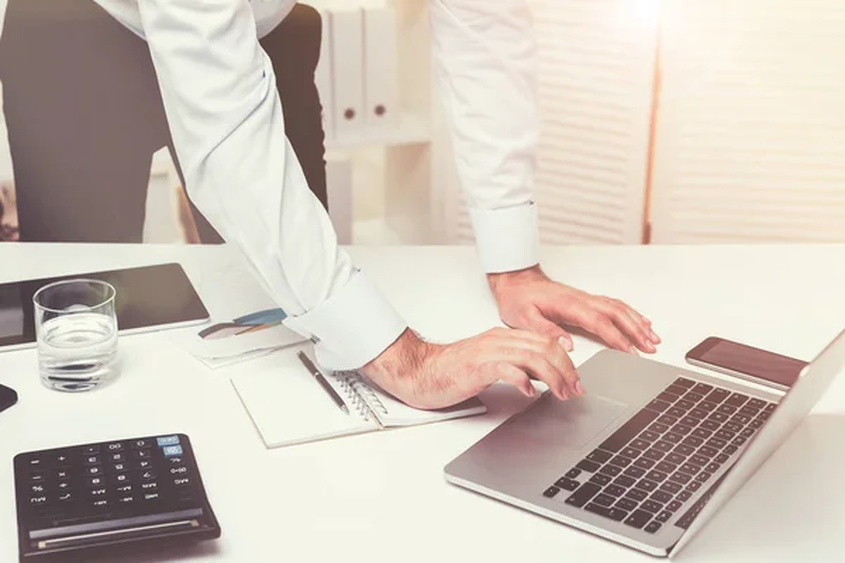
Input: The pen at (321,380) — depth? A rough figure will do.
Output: 179 cm.
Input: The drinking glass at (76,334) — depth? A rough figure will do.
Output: 181 cm.
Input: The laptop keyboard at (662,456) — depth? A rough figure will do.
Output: 163 cm.
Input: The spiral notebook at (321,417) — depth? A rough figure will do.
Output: 172 cm.
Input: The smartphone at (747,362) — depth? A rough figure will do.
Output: 185 cm.
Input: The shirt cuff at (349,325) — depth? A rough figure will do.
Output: 176 cm.
